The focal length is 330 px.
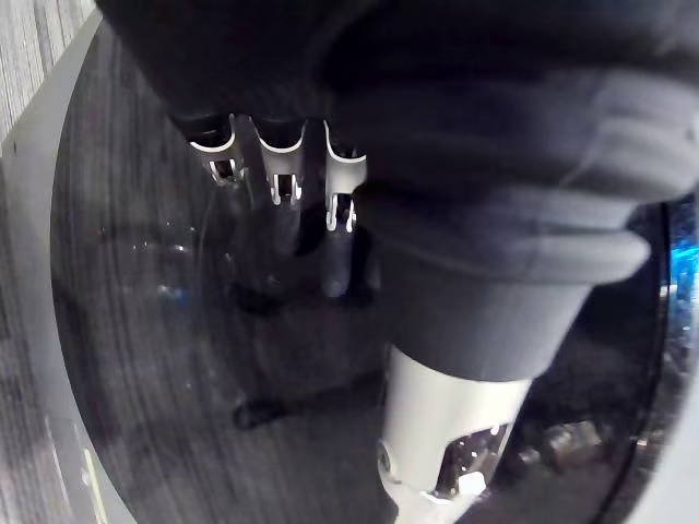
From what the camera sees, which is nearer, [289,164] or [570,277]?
[570,277]

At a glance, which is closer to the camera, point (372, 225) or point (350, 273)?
point (372, 225)

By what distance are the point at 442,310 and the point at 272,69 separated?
0.060 meters

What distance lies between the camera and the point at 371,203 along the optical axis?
7.2 centimetres

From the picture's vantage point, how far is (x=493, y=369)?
7.5 centimetres

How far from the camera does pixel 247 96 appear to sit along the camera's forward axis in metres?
0.076

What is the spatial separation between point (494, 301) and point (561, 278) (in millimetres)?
13

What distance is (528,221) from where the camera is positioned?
58 mm

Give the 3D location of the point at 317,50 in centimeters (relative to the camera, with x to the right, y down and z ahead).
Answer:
(-0.7, -3.9, 5.8)

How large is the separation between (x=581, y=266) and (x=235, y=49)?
0.076m

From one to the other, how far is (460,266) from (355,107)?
3.7 centimetres

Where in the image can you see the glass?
(141, 329)

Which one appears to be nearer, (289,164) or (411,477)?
(411,477)

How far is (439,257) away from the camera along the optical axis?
66mm

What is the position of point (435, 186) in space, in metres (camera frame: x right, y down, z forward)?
(0.014, -0.016, 0.062)

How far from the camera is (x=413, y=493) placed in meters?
0.090

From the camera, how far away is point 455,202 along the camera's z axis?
6.2 centimetres

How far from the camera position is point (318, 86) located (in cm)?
6.6
